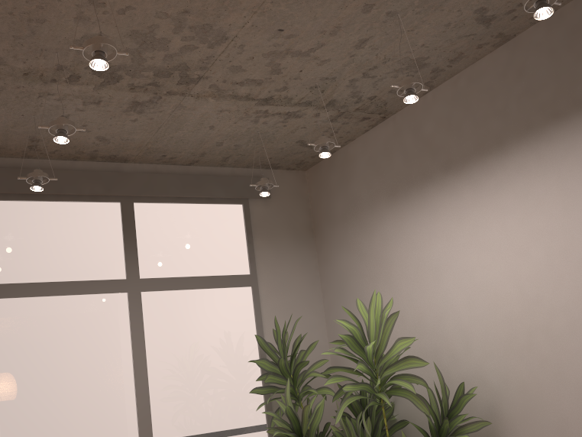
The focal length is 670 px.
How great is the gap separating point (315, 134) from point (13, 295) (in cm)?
244

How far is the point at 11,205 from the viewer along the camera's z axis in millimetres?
4692

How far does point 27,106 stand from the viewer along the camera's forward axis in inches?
158

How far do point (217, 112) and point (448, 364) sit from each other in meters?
2.23

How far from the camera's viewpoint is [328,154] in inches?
161

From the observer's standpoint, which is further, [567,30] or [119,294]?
[119,294]

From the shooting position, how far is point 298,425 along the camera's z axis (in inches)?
173

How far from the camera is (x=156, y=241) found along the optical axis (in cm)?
514

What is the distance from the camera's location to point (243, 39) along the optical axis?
356 cm

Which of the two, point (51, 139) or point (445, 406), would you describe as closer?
point (445, 406)

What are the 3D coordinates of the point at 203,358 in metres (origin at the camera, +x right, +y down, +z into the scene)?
(-0.67, 1.07, 5.07)

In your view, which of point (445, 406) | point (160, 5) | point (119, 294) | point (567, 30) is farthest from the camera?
point (119, 294)

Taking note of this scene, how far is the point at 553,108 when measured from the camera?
370 centimetres

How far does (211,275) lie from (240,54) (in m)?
2.09

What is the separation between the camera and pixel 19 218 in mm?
4694

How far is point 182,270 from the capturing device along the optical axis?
5.18 meters

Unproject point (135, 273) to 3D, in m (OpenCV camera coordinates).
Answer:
(-1.16, 0.41, 4.98)

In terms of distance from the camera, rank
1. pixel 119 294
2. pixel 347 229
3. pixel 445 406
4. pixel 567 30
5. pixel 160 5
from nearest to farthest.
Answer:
1. pixel 160 5
2. pixel 567 30
3. pixel 445 406
4. pixel 119 294
5. pixel 347 229

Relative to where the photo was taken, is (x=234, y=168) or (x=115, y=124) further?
(x=234, y=168)

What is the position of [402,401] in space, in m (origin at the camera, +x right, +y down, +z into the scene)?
(0.80, 1.31, 4.76)

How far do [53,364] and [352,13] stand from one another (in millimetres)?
3010

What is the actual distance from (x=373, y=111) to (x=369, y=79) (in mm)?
573

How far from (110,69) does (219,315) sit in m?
2.23
